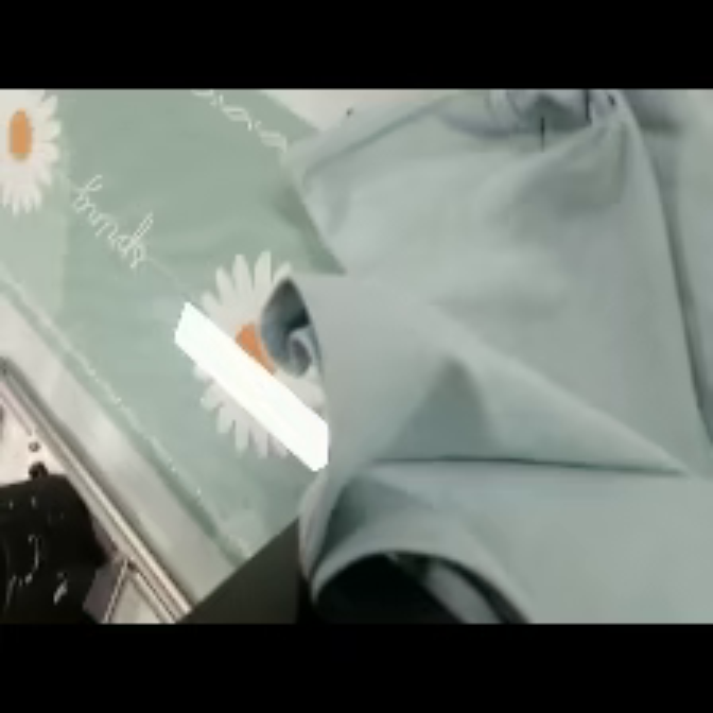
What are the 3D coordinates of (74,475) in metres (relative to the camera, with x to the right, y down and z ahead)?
(-0.190, 0.063, 0.590)

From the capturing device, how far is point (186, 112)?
47.5cm

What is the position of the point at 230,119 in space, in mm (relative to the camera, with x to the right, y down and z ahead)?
(-49, -172, 451)

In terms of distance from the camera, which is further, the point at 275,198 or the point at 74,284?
the point at 74,284

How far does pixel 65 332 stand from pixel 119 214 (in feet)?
0.406

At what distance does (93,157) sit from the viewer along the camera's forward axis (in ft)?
1.796

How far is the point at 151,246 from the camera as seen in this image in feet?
1.687

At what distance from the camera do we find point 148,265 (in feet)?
1.703

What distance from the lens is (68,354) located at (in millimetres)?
606

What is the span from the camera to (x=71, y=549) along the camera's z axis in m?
0.585

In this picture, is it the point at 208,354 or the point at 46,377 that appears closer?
the point at 208,354

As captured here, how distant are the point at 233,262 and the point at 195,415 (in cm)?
11.1

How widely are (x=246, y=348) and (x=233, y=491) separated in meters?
0.098

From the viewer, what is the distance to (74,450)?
2.013 feet

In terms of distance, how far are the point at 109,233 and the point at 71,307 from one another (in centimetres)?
8.2

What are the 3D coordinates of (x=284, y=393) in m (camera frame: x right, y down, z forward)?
(-0.015, -0.003, 0.444)

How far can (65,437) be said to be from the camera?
620 mm

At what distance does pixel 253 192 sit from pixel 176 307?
103mm

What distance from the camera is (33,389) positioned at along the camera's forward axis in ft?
2.132

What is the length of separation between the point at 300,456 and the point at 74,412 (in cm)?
25.7
